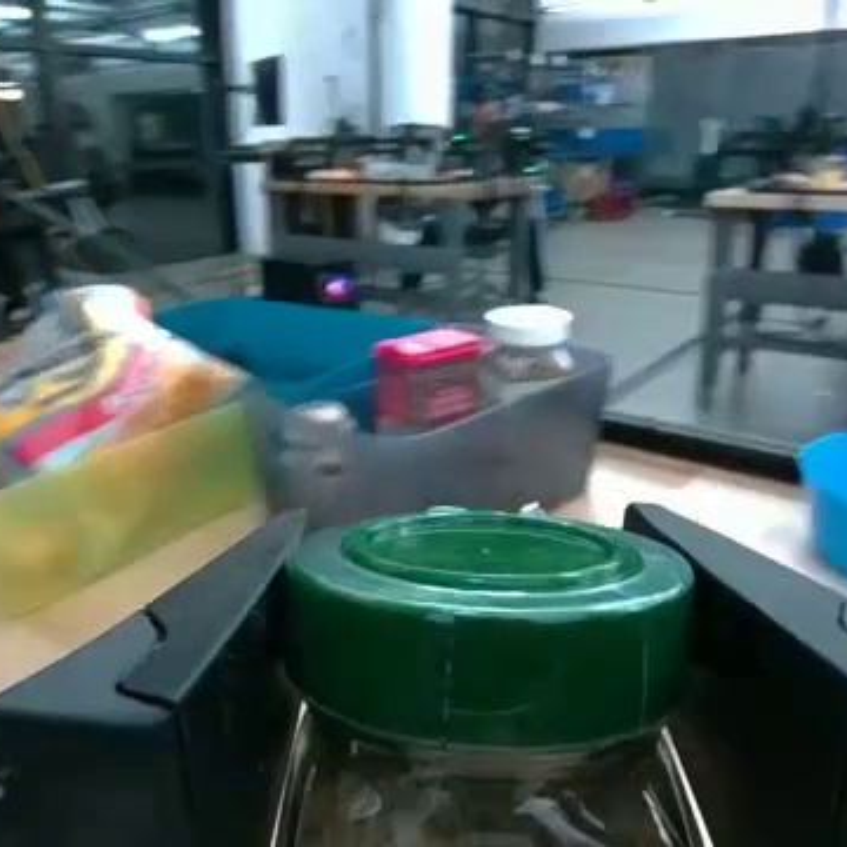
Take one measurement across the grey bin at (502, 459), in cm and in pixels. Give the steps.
True size: about 20.0 cm
Edge pixels: (262, 471), (599, 422)
Size in pixels = sqrt((599 - 262)^2 + (471 - 422)^2) = 341 px
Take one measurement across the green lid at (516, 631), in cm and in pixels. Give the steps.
True size: about 4.0 cm
Edge pixels: (290, 621), (683, 639)
Size in pixels = sqrt((683 - 290)^2 + (639 - 621)^2) = 393 px
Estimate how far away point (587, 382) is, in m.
0.44
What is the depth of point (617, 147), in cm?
536.4
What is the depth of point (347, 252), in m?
3.73
